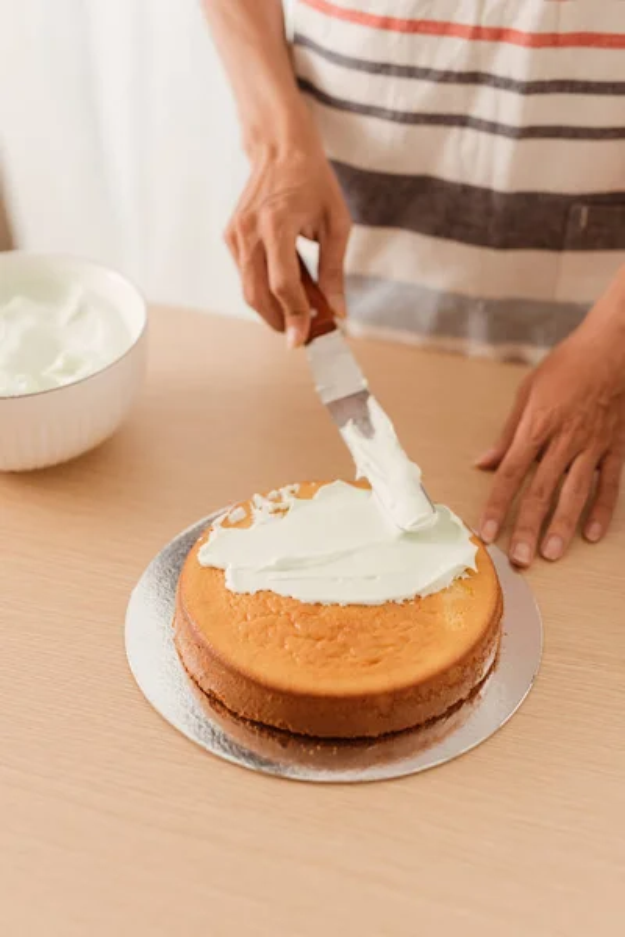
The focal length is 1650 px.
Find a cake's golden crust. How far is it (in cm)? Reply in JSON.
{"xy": [338, 653], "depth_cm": 99.4}
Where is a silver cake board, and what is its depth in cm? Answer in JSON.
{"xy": [303, 750], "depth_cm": 99.3}
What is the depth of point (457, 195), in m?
1.30
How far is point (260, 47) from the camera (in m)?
1.28
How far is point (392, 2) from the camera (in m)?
1.23
